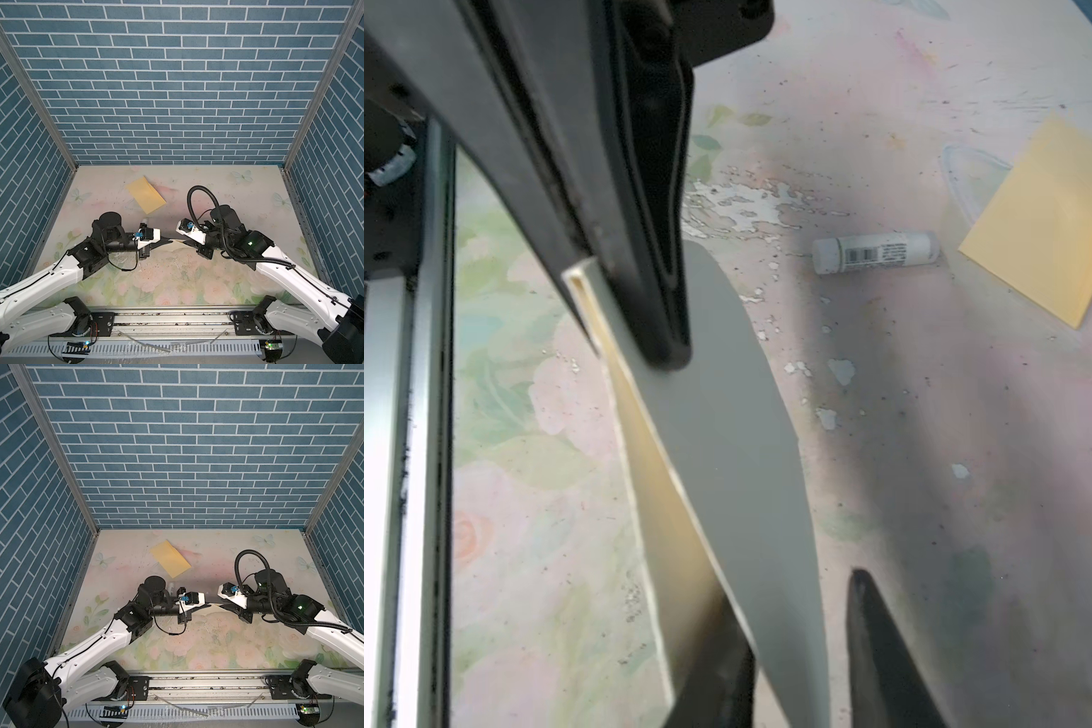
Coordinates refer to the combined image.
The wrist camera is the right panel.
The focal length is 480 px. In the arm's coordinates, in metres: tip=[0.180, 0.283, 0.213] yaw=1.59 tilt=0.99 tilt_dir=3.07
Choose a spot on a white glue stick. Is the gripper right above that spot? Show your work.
White glue stick: at (875, 251)
Going straight down, the gripper lands at: (787, 598)
Offset right in the picture ≈ 0.090 m
Offset up in the picture ≈ 0.222 m
Picture right, in the arm's axes = (cos(yaw), sin(yaw)) = (cos(1.59), sin(1.59)) = (-0.019, 1.000)
Picture up, in the arm's axes = (-sin(yaw), cos(yaw)) = (-1.000, -0.019)
Move = offset right · picture right + offset up · picture up = 0.090 · (-0.019, 1.000) + 0.222 · (-1.000, -0.019) = (-0.224, 0.086) m
Target = tip + move = (0.180, 0.283) + (-0.224, 0.086) = (-0.044, 0.369) m
Length of the move = √((-0.224)² + 0.086²) = 0.240 m
Lined up (within 0.02 m)? 0.240 ≥ 0.02, so no
